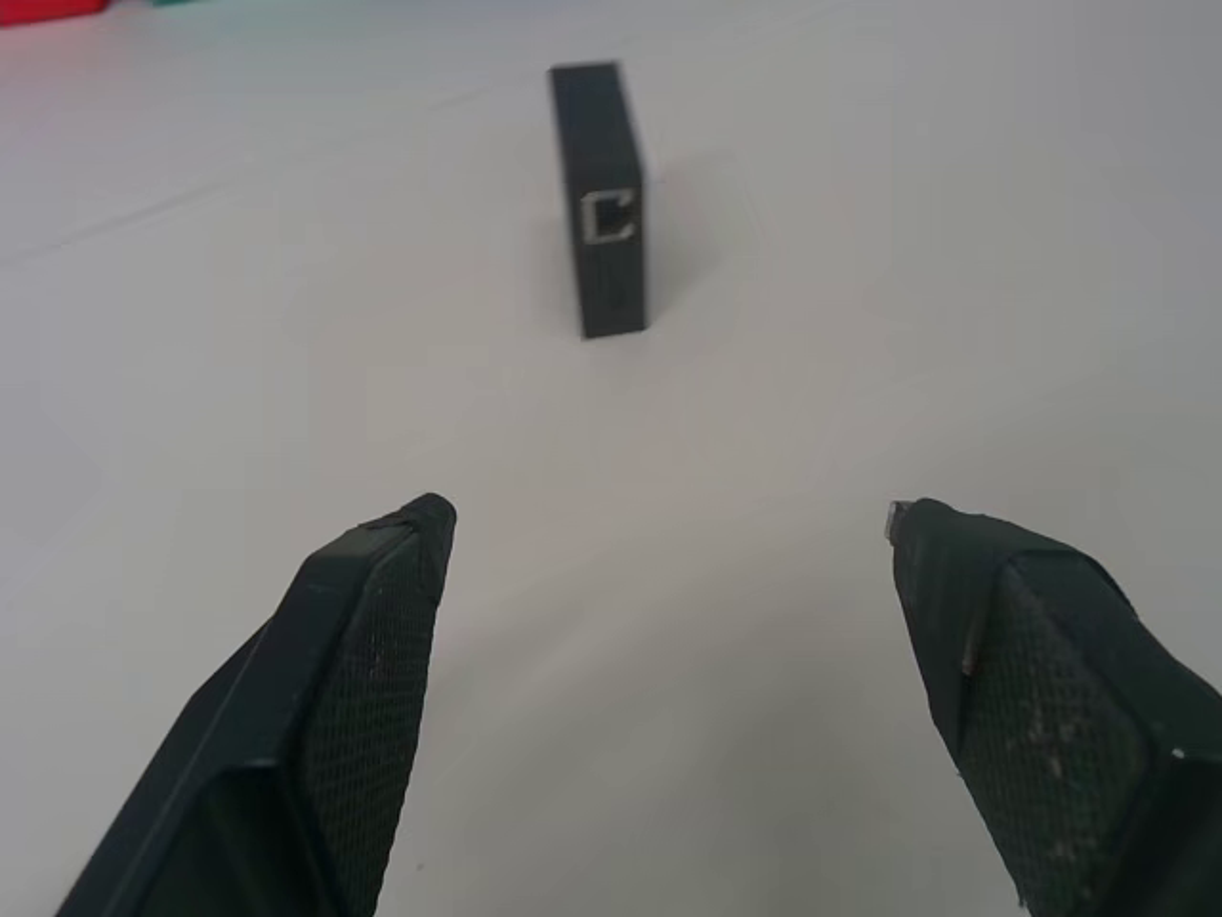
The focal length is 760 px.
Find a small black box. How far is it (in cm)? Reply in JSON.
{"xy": [604, 176], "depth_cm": 18.3}
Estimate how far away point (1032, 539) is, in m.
0.08
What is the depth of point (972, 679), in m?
0.08
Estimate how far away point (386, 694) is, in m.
0.07
